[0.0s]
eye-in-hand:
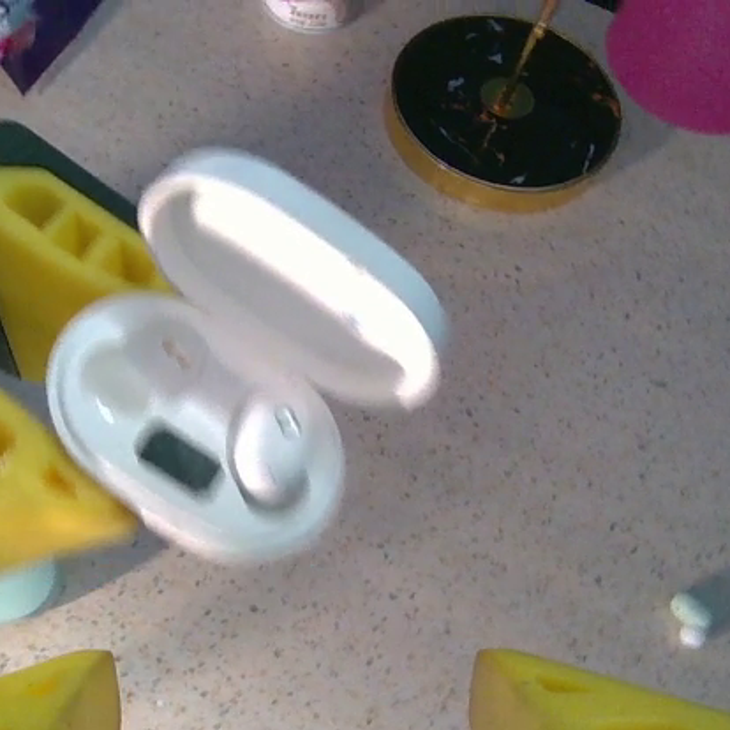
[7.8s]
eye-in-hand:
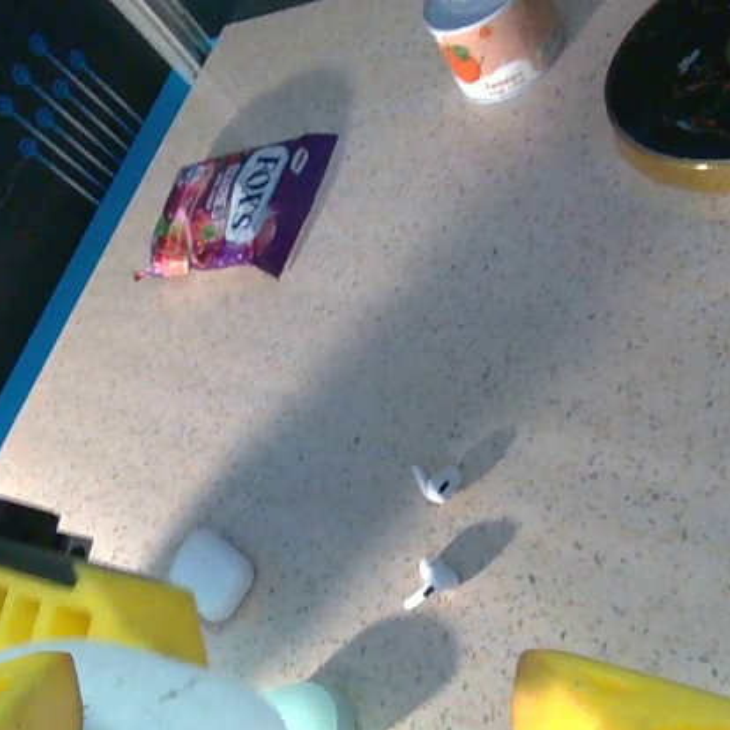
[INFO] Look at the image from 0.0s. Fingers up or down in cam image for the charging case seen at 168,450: up
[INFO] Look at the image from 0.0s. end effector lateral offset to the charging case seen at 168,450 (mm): left by 22
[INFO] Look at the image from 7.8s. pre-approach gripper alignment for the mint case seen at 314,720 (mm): right by 13; down by 206
